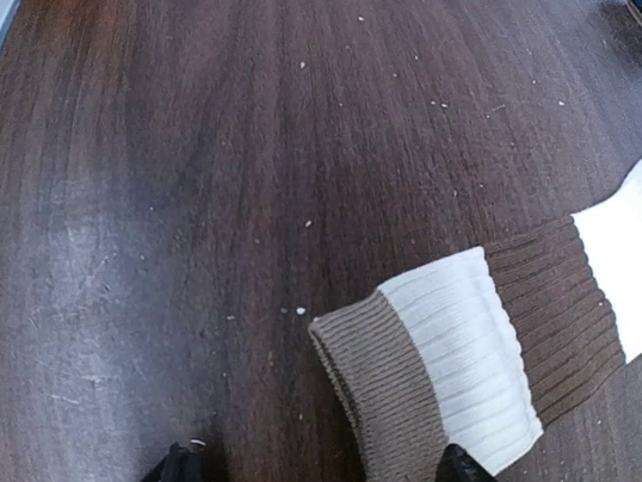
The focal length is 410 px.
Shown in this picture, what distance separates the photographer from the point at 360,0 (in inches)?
7.08

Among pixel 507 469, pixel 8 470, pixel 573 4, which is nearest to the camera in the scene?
pixel 8 470

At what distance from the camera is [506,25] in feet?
0.696

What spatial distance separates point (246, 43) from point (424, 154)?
0.279ft

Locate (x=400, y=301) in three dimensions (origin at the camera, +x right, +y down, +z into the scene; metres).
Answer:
(0.026, 0.020, 0.131)

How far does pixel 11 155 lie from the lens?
0.111 metres

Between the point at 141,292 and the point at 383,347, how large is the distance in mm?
76

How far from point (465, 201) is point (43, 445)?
0.554 feet

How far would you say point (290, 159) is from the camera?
0.138 metres

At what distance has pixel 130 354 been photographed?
0.340 feet

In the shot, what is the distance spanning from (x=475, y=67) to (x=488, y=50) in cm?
2.4

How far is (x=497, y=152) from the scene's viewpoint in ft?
0.548

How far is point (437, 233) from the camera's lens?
0.143 meters

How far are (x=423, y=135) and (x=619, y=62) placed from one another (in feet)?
0.860

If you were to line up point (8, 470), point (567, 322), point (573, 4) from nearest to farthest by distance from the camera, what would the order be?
point (8, 470) → point (567, 322) → point (573, 4)

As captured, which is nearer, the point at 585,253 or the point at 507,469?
the point at 507,469

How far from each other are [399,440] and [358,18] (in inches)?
7.05

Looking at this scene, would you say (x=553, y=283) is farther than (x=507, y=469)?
Yes

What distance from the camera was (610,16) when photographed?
0.299 metres

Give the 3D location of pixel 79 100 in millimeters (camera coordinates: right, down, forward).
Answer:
(-88, -52, 124)

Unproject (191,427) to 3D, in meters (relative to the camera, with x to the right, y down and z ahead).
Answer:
(-0.036, 0.052, 0.101)

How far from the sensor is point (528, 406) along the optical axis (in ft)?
0.428

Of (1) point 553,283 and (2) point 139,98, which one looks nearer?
(2) point 139,98
